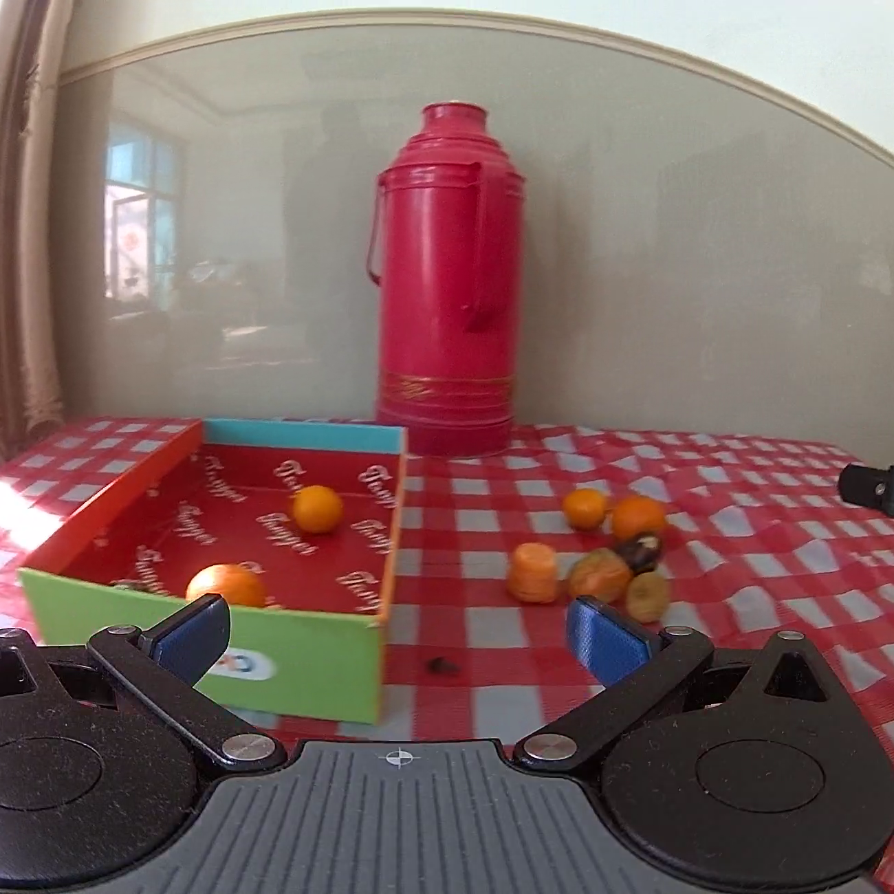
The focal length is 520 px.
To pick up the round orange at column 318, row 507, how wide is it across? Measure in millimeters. 34
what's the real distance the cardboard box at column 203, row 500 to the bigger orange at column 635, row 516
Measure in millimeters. 323
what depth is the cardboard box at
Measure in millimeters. 386
